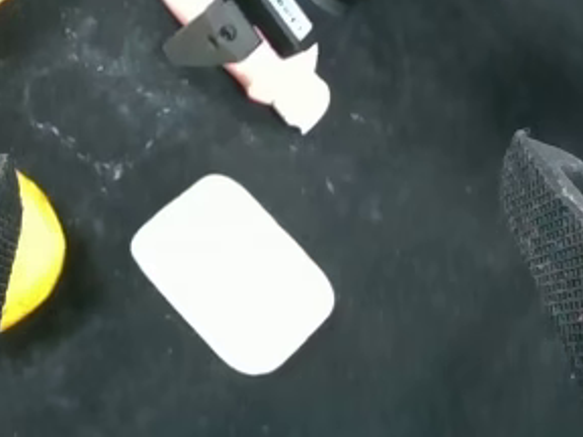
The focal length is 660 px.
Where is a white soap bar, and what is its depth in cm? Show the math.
Location: (241, 282)
Edge pixels: (169, 204), (300, 345)
Apparent size = √((300 − 169)² + (345 − 204)²) = 192 px
True size ≈ 8.8 cm
Depth = focal length × true size / apparent size = 660 × 8.8 / 192 = 30.3 cm
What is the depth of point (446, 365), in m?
0.32
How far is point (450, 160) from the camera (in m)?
0.37
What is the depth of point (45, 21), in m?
0.35
